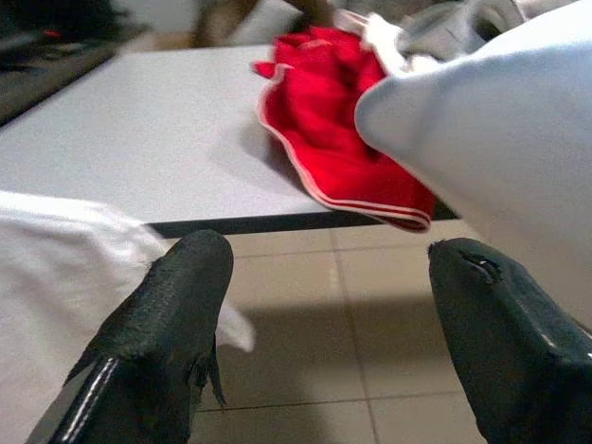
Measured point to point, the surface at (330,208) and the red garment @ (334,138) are 10 centimetres apart.
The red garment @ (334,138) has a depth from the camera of 40 centimetres.
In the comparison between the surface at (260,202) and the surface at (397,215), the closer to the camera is the surface at (397,215).
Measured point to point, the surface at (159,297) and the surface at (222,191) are 33 centimetres apart.
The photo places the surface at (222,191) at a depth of 39 centimetres.
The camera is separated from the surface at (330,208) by 33 centimetres.
